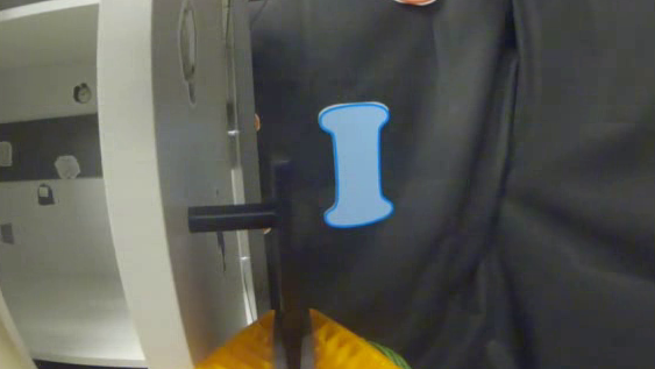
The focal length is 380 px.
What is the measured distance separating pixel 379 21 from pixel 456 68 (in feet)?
0.67

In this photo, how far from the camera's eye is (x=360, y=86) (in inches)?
28.74

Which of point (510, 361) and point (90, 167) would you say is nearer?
point (90, 167)

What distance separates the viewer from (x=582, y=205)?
2.101ft

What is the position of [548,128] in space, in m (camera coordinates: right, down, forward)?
(0.492, -0.128, 0.712)

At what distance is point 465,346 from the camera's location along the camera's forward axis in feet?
2.83

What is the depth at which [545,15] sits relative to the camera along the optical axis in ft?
2.25

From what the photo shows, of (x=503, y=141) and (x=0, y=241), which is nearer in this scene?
(x=0, y=241)

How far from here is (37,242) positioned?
506 millimetres

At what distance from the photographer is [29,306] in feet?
1.38

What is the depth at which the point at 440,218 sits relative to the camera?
797mm

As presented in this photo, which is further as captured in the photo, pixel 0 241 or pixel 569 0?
pixel 569 0

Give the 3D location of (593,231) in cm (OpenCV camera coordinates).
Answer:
(54.6, 11.6, 61.4)

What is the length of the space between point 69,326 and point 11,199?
0.927 ft

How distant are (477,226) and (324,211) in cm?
37.0

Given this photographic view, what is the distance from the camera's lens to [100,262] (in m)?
0.55

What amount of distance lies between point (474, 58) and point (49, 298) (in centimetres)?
98.9

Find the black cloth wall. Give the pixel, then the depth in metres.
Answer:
(585, 197), 0.635 metres
